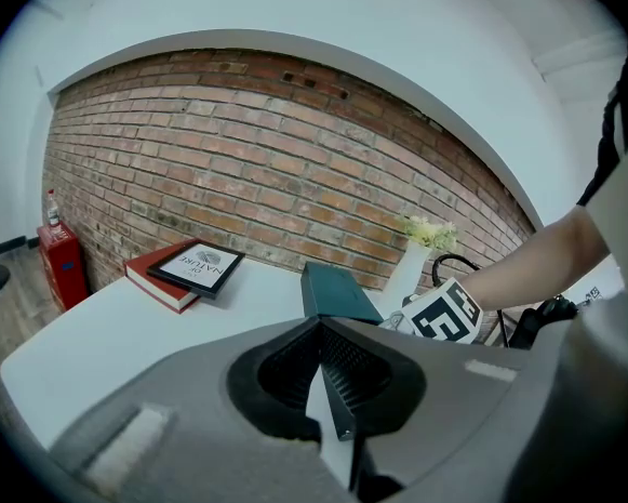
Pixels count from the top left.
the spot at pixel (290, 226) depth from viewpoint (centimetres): 52.2
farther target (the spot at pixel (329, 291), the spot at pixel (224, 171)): spot at pixel (224, 171)
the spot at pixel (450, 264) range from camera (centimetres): 62.2
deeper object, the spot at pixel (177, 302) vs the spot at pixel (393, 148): spot at pixel (393, 148)
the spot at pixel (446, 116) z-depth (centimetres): 33.6
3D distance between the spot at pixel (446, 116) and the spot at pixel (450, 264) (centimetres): 60.5
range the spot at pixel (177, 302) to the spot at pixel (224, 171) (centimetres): 41.2
